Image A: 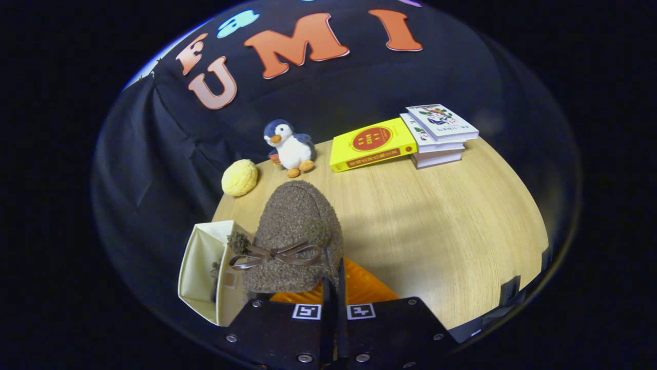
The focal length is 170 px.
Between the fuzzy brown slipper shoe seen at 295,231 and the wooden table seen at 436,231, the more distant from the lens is the wooden table.
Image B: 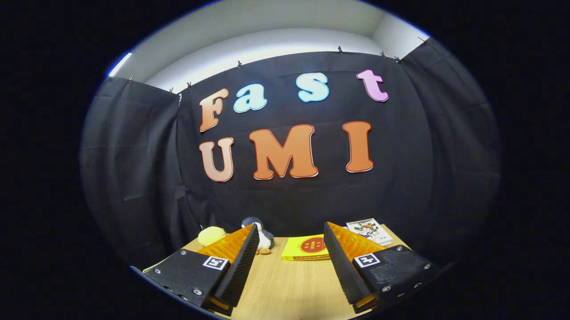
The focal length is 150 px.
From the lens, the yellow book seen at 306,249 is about 52 cm away.
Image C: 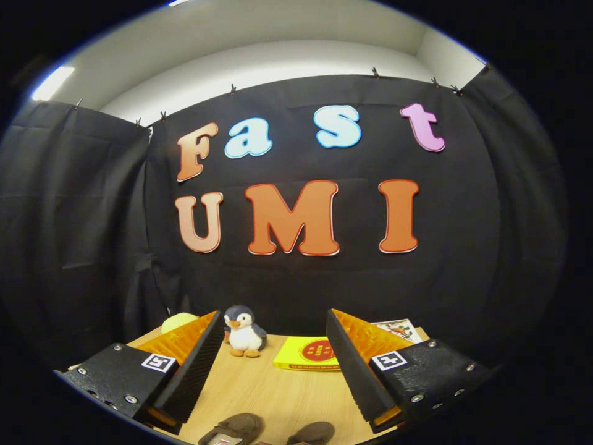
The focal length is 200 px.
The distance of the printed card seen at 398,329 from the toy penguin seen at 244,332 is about 51 cm.
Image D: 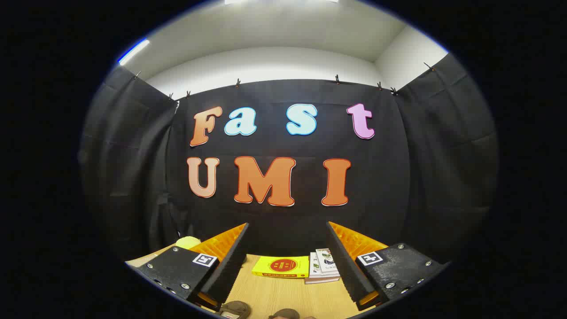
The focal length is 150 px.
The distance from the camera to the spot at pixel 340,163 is 76 cm.
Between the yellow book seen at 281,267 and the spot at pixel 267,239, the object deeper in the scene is the spot at pixel 267,239.
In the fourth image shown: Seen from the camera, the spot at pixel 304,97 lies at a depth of 83 cm.
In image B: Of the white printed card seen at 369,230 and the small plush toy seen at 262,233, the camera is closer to the white printed card.
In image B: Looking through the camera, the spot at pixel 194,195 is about 99 cm away.
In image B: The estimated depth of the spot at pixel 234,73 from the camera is 82 cm.
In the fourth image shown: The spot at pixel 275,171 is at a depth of 81 cm.
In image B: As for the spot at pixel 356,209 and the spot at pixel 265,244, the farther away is the spot at pixel 356,209.
